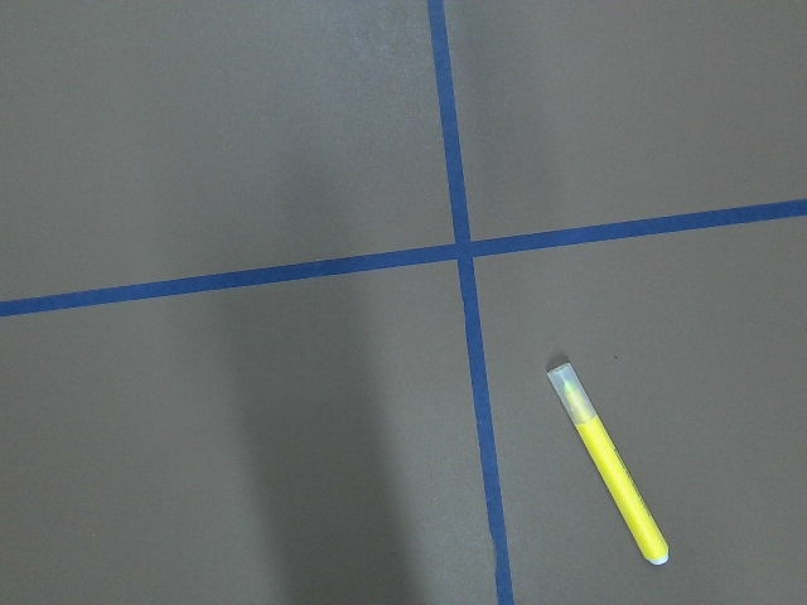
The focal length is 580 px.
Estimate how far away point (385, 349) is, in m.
0.375
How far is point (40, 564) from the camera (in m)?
0.390
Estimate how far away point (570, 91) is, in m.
0.366
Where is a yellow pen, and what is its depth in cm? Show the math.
Location: (651, 542)
Edges: (557, 366), (661, 562)
Apparent size = sqrt((661 - 557)**2 + (562 - 366)**2) = 222 px
Physical size ~ 13.6 cm
Depth = focal length * physical size / apparent size = 580 * 13.6 / 222 = 35.5 cm
